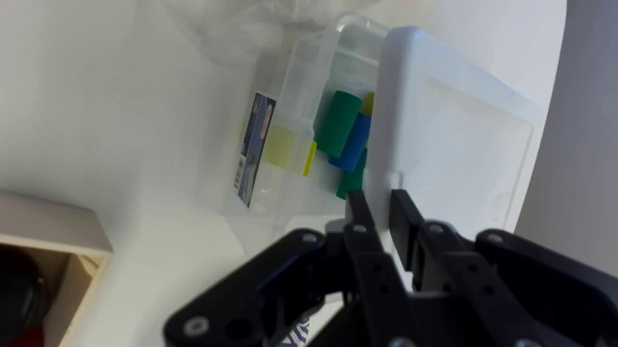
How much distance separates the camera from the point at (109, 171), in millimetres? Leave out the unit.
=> 251
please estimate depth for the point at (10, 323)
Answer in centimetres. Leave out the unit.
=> 19.1
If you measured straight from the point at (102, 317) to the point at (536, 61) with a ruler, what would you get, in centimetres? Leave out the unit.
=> 71.2
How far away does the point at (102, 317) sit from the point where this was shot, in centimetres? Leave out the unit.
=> 28.2
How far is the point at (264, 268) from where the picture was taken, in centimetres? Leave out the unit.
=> 10.4
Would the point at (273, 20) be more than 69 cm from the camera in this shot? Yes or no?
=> no
